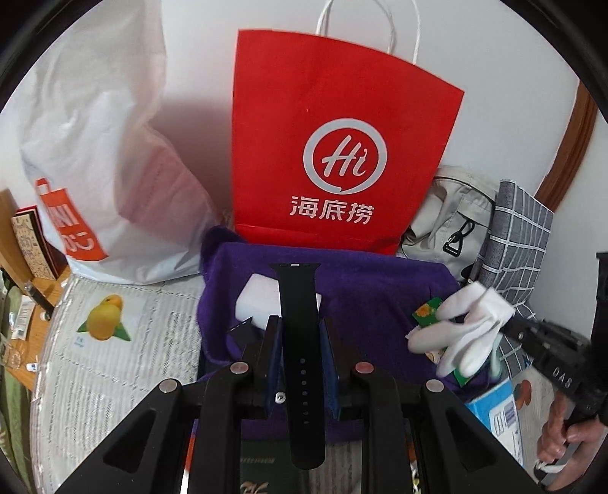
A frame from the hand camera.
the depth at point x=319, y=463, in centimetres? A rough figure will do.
10
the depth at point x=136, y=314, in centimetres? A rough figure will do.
22
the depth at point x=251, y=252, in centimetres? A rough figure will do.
27
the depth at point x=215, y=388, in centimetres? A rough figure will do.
7
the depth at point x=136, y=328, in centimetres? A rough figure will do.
21
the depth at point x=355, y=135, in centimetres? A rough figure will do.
19
